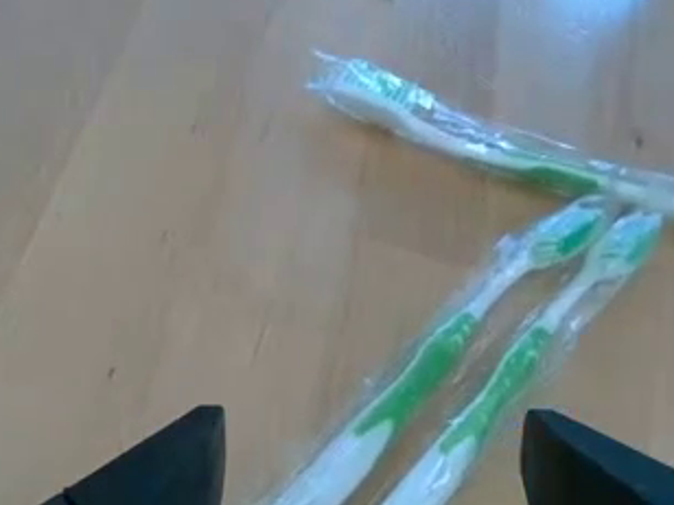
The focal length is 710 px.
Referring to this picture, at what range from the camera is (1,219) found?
210 mm

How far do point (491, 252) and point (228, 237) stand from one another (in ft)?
0.298

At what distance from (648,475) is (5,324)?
17.1 cm

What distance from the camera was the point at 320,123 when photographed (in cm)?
26.4

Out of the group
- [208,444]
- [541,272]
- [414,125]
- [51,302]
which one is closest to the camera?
[208,444]

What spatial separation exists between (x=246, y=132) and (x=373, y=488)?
0.428 ft

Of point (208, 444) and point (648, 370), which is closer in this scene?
point (208, 444)

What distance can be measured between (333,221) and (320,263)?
0.058ft

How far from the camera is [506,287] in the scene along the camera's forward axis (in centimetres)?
24.0

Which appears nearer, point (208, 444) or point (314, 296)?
point (208, 444)

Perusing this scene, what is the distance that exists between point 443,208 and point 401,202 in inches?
0.61

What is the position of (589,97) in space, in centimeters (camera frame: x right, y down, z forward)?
(10.6, -6.5, 30.9)

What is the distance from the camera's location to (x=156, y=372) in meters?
0.196

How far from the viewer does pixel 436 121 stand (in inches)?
10.83

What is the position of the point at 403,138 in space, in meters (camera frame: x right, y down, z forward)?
(0.024, -0.042, 0.269)

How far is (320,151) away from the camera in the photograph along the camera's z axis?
256 millimetres

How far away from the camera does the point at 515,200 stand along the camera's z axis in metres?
0.266

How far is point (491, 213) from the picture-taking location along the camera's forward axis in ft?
0.851

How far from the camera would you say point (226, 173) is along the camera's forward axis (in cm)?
24.0

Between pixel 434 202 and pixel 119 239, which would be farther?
pixel 434 202

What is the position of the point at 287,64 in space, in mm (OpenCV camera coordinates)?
(-19, -71, 276)

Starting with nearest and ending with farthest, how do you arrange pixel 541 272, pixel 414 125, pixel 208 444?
pixel 208 444 → pixel 541 272 → pixel 414 125

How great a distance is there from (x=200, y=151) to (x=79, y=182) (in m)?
0.042
